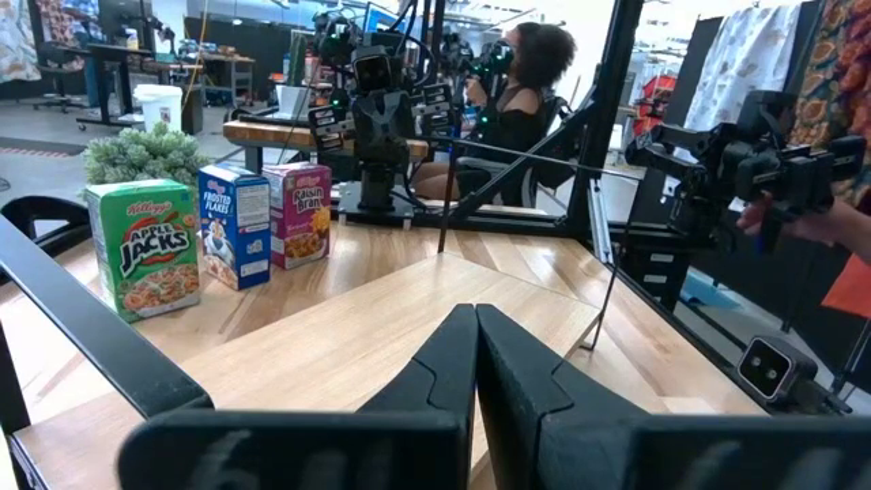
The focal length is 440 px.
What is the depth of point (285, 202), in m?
0.519
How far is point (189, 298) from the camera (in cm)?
44.4
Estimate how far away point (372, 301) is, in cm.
41.0
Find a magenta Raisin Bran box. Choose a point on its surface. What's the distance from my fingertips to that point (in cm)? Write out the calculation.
Where the fingertips would meet: pixel (479, 325), depth ≈ 11.0 cm
Magenta Raisin Bran box: pixel (301, 181), depth ≈ 53.3 cm
Forward = object depth − fingertip depth = 53.3 − 11.0 = 42.3 cm
Right of the fingertips ≈ -17.6 cm
Down from the fingertips ≈ -10.0 cm
Total distance = √(forward² + right² + down²) = √(42.3² + (-17.6)² + (-10.0)²) = 46.9 cm
